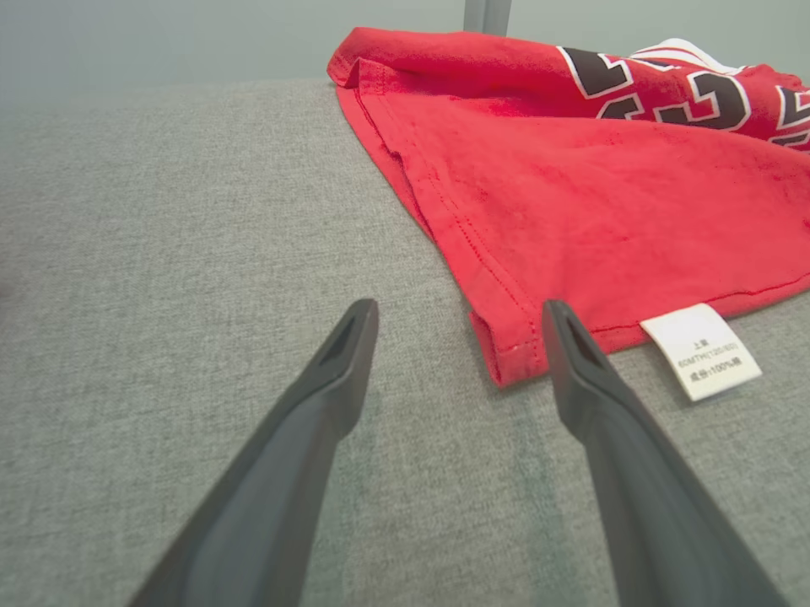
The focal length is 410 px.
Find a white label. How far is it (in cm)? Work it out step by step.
Location: (699, 350)
Opposite edges: (676, 310), (729, 389)
Span in the image = sqrt((729 - 676)^2 + (389 - 310)^2) = 95 px
Actual span ≈ 3.0 cm
Distance from the camera = focal length * actual span / span in the image = 410 * 3.0 / 95 = 12.9 cm
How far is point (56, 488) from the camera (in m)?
0.10
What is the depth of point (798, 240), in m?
0.18
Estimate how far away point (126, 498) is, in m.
0.10
